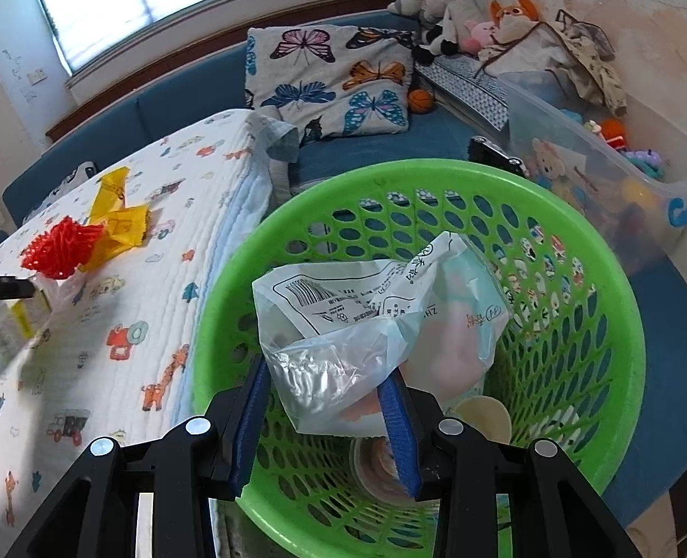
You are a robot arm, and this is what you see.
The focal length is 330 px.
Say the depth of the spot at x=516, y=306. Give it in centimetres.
26.8 centimetres.
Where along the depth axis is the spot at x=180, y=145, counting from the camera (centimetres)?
Roughly 43.9 centimetres from the viewpoint.
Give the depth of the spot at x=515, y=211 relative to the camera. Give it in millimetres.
Somewhere near 223 millimetres.
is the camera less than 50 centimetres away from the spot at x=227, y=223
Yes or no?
yes
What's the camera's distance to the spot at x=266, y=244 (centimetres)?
Roughly 22.6 centimetres from the viewpoint.
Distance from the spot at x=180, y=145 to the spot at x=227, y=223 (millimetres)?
I get 284 millimetres.
